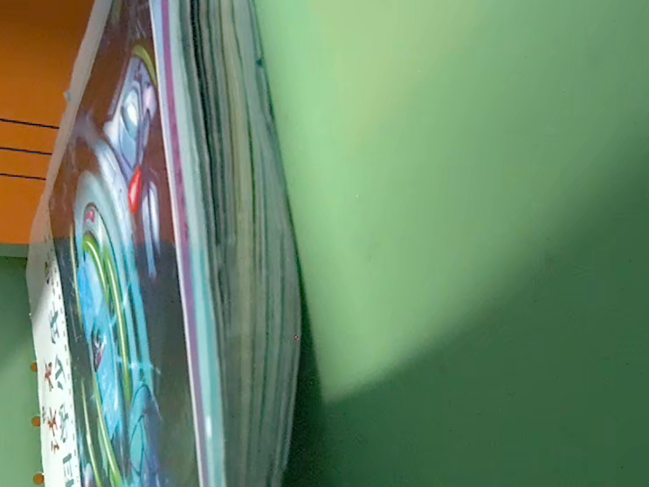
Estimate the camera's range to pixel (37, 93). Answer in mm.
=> 416 mm
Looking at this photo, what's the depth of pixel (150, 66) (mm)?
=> 138 mm
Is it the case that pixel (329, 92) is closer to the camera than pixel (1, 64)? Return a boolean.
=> true
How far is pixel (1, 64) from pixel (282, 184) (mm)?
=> 375 mm
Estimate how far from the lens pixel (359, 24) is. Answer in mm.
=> 78 mm
